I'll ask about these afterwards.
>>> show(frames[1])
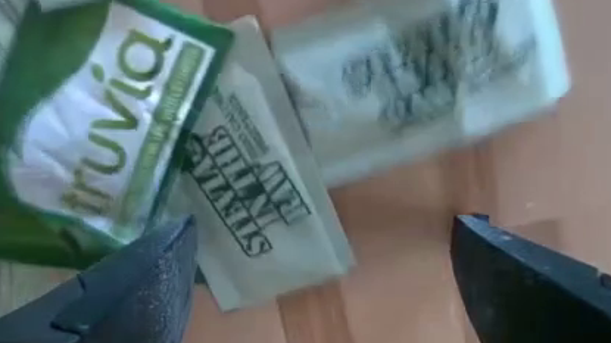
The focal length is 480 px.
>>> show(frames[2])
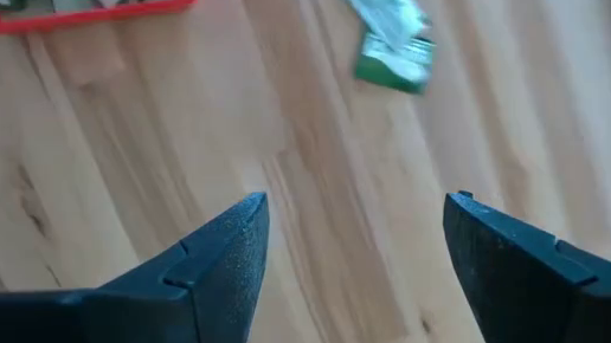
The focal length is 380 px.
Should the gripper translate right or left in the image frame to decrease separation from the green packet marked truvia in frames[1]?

left

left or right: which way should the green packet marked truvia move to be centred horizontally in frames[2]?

left

